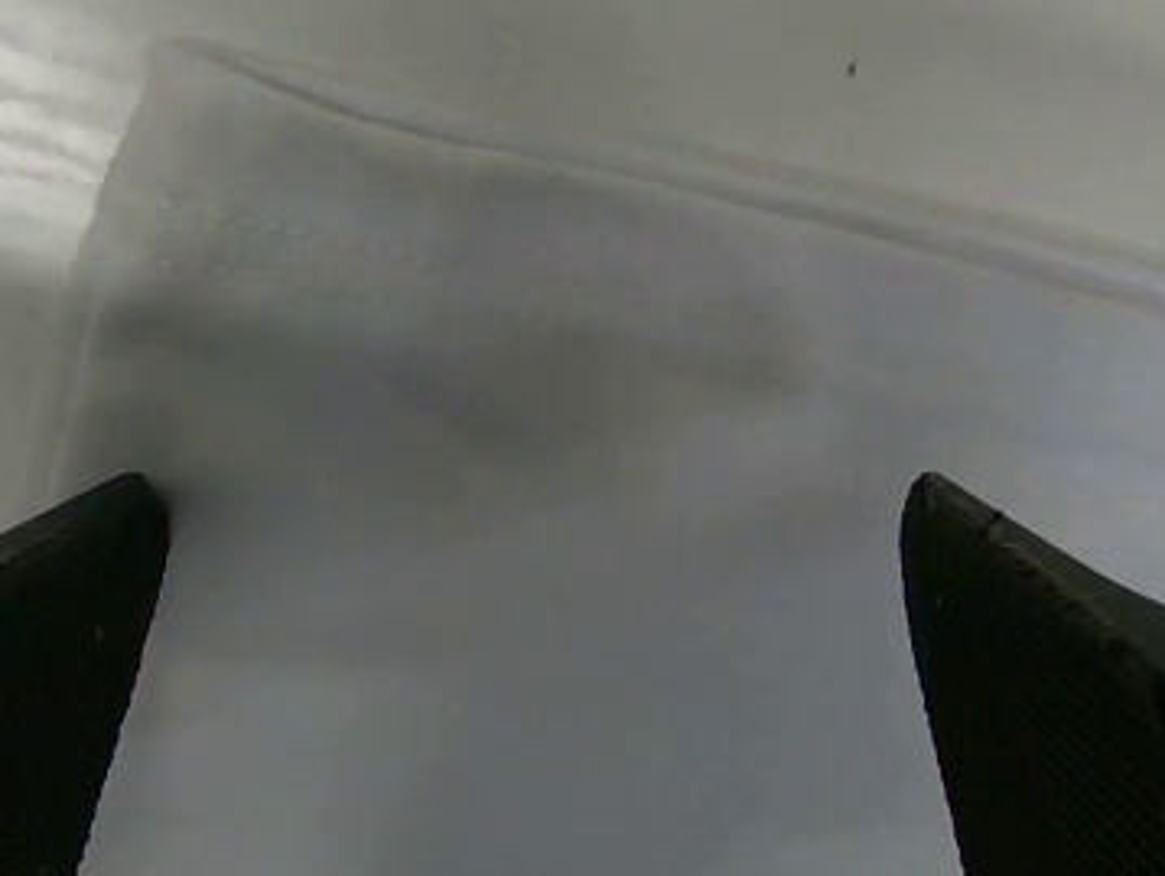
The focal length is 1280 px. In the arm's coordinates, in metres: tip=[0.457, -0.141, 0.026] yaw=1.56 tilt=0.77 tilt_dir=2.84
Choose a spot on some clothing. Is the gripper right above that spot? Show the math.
Clothing: at (509, 340)
Spot straight below the gripper: (496, 466)
Gap right in the image ~ 0.002 m
Gap up in the image ~ 0.016 m
Image right, in the arm's axes = (cos(yaw), sin(yaw)) = (cos(1.56), sin(1.56)) = (0.011, 1.000)
Image up, in the arm's axes = (-sin(yaw), cos(yaw)) = (-1.000, 0.011)
Move = gap right * image right + gap up * image up = 0.002 * (0.011, 1.000) + 0.016 * (-1.000, 0.011) = (-0.016, 0.002) m
New position = tip + move = (0.457, -0.141) + (-0.016, 0.002) = (0.441, -0.139) m
Length of the move = sqrt((-0.016)**2 + 0.002**2) = 0.016 m
Lined up (within 0.02 m)? 0.016 < 0.02, so yes
